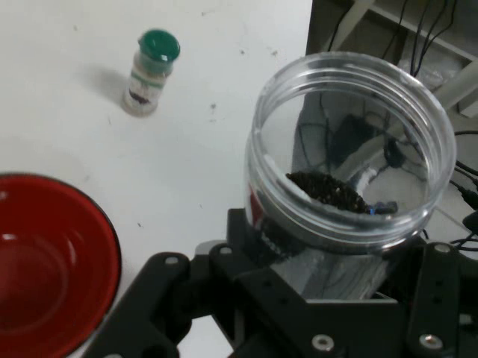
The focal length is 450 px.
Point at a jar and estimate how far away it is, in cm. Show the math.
Location: (157, 55)
Edges: (133, 66), (166, 79)
Size in the image = √((166 − 133)² + (79 − 66)²) = 35 px
Physical size ≈ 3.2 cm
Distance from the camera = focal length × physical size / size in the image = 450 × 3.2 / 35 = 41.1 cm
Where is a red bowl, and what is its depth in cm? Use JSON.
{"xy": [60, 256], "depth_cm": 39.0}
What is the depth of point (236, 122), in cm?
53.2
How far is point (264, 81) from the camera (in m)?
0.575
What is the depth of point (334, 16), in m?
1.512
